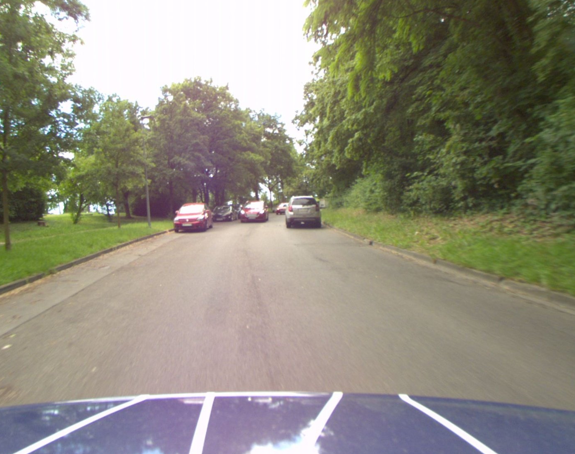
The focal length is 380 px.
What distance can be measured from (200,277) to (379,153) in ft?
35.5

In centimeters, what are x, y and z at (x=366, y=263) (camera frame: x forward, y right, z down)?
(1012, 181, 89)

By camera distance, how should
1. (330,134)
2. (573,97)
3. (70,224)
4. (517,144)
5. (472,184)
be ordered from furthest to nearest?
(70,224)
(330,134)
(472,184)
(517,144)
(573,97)

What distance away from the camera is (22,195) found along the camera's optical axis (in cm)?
2175

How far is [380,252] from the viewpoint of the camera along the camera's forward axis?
39.2 ft

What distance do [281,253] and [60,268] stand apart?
6217 mm

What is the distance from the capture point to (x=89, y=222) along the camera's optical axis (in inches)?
1145

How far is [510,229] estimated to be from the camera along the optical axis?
9.83 metres

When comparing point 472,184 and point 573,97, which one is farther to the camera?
point 472,184

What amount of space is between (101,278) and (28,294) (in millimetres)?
1661

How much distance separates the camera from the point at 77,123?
382 inches

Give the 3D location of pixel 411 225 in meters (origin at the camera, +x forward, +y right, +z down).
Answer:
(13.91, 3.93, -0.09)

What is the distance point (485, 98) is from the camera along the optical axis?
34.2 feet

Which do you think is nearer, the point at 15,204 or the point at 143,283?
the point at 143,283

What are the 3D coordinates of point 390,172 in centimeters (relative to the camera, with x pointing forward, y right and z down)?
(1708, 408, -234)

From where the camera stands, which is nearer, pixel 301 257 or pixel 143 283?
pixel 143 283

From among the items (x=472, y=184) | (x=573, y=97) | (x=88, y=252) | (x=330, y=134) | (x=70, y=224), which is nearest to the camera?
(x=573, y=97)

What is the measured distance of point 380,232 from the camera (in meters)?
13.6

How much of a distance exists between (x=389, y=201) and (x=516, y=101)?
671 centimetres

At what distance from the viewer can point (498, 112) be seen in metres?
10.1

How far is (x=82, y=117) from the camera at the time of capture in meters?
9.89

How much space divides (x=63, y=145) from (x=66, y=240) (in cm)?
473

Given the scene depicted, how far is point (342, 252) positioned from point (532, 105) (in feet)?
18.7
